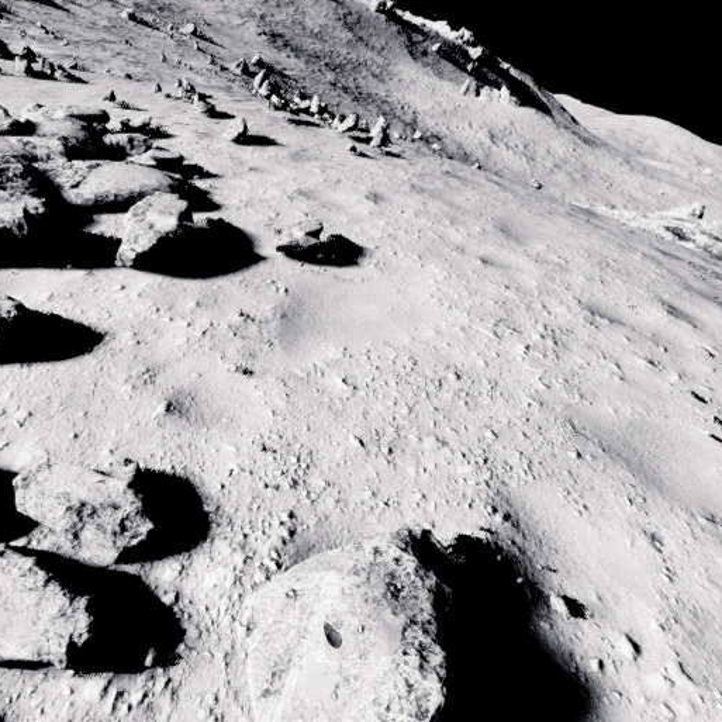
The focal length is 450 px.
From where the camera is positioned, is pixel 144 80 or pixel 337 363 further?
pixel 144 80

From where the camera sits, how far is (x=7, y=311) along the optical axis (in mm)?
2895

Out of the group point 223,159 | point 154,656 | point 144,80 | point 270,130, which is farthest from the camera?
point 144,80

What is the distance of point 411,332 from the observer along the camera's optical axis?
3.93 meters

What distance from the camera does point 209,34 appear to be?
51.1 m

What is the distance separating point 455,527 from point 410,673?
100 centimetres

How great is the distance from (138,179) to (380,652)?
568 cm

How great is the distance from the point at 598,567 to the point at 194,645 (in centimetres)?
195

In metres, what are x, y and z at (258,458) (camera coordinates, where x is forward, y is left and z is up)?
(2.49, 0.59, -0.56)

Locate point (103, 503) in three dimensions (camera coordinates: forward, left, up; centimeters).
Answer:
(196, 119, -66)

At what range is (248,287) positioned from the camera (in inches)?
163

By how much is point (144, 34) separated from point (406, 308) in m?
47.0

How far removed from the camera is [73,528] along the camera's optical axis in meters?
1.88

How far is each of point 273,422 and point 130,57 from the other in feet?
90.7

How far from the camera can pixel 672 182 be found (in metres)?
70.2

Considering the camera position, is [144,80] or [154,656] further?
[144,80]

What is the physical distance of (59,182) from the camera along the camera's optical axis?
16.9ft

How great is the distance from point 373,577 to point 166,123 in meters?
10.4

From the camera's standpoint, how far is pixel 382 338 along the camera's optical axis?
3781 mm

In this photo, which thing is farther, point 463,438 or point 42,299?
point 42,299

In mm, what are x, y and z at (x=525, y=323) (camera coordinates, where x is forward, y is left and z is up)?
(4409, -1537, 337)

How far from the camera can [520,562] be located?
222cm

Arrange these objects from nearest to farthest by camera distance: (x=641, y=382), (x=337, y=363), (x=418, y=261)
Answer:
(x=337, y=363), (x=641, y=382), (x=418, y=261)
